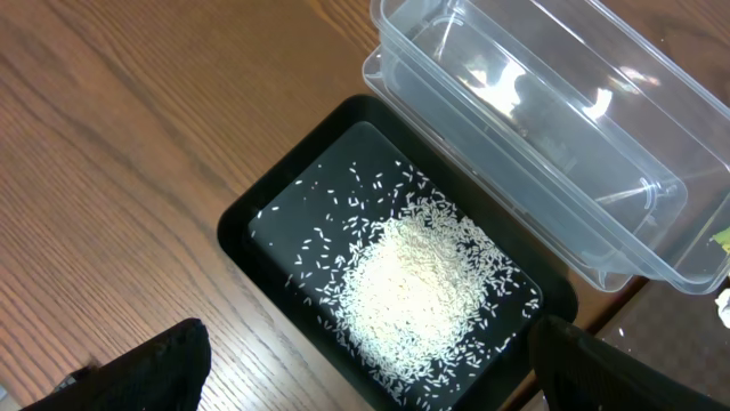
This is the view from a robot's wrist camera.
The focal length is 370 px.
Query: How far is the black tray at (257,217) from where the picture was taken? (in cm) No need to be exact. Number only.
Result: 34
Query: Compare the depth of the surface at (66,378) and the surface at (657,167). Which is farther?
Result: surface at (657,167)
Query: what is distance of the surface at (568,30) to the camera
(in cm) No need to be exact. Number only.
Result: 31
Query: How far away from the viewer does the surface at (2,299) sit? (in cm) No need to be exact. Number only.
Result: 32
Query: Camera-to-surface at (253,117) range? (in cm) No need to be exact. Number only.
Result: 36
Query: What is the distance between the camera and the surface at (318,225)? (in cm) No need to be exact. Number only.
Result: 34
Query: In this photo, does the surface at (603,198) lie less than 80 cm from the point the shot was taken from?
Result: yes
